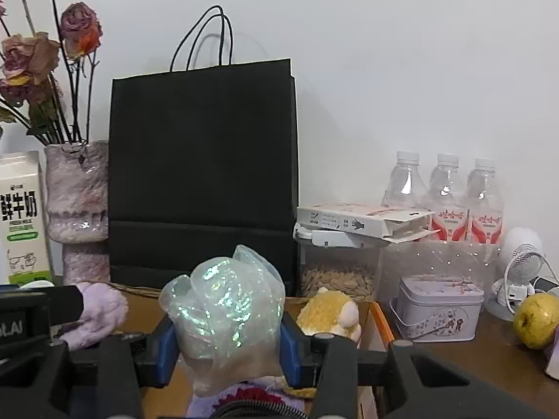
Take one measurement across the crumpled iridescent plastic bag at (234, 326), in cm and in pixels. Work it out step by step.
Real size ≈ 5.0 cm
Opposite edges: (208, 259), (254, 378)
Size in pixels = √((254 − 208)² + (378 − 259)²) = 128 px
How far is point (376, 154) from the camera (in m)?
0.480
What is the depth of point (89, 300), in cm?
27.9
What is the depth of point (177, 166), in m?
0.445
